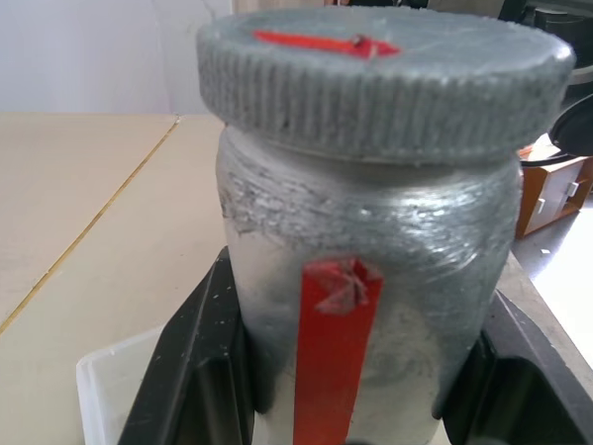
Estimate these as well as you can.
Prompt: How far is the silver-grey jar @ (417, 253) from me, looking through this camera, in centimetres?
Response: 5.2 centimetres

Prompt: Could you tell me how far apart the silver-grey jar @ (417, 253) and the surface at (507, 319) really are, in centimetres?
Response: 2.7 centimetres

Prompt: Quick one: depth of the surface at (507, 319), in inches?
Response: 2.6 inches

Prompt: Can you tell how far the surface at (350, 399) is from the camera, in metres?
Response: 0.062 metres

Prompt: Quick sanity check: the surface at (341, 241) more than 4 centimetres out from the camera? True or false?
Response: true

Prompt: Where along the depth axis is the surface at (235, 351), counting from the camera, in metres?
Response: 0.061 metres

